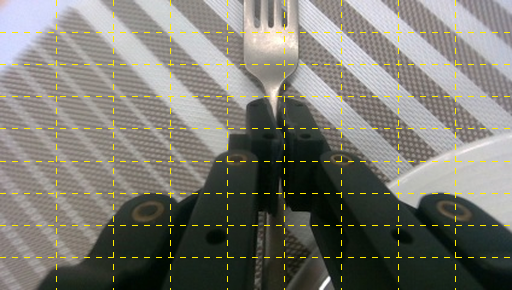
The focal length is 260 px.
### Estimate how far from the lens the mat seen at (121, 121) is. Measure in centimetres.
11.9

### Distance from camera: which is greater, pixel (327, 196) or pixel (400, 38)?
pixel (400, 38)

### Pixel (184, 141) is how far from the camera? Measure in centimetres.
11.7

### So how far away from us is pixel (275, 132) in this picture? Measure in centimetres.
8.8

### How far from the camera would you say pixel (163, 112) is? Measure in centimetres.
11.8

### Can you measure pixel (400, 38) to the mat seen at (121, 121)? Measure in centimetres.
13.0

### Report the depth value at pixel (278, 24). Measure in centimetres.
10.9

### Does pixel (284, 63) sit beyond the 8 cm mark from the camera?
yes

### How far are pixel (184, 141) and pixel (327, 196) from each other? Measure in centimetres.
7.0

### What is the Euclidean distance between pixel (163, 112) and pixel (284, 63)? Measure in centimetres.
5.8

